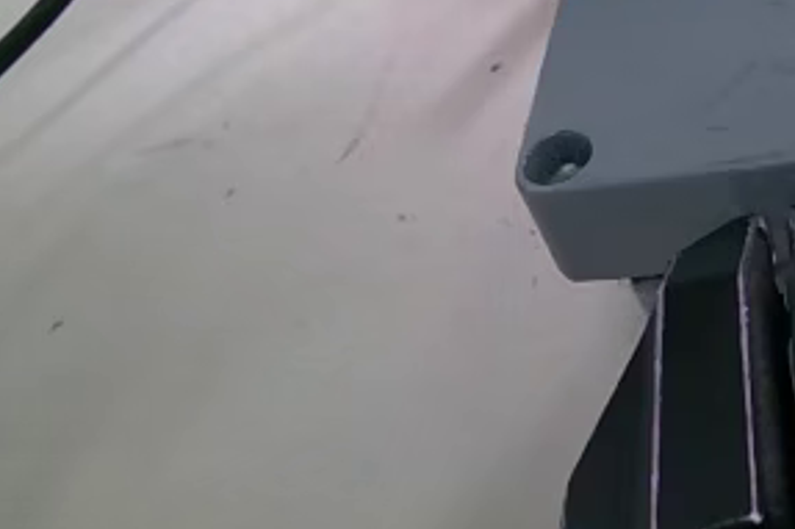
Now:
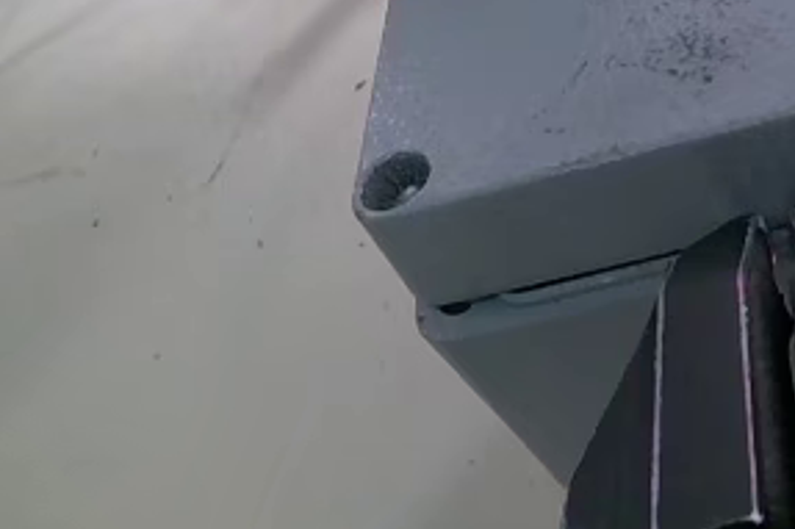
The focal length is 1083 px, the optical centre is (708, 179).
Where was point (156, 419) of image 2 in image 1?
[326, 373]
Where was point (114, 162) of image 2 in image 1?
[268, 123]
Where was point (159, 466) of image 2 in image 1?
[332, 419]
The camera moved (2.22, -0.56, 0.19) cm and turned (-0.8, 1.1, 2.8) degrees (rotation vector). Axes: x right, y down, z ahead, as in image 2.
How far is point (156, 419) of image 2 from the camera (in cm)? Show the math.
Match in image 1: (326, 373)
Lens distortion: small
With the camera's turn undone = (326, 373) rotated by (0.8, -1.1, -2.8) degrees = (313, 378)
Shift in x = 313 - 156 = 157 px
Pixels from centre = 313 - 708 = -395 px
Depth = (focal length · move right - pixels from centre · move ahead) / shift = (1083 · 2.22 - (-395) · 0.19) / 157 = (2404.26 - (-75.05)) / 157 = 2479.31 / 157 = 15.8 cm
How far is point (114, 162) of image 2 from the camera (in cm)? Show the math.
Match in image 1: (268, 123)
Lens distortion: small
With the camera's turn undone = (268, 123) rotated by (0.8, -1.1, -2.8) degrees = (241, 130)
Shift in x = 241 - 114 = 127 px
Pixels from centre = 241 - 708 = -467 px
Depth = (focal length · move right - pixels from centre · move ahead) / shift = (1083 · 2.22 - (-467) · 0.19) / 127 = (2404.26 - (-88.73)) / 127 = 2492.99 / 127 = 19.6 cm
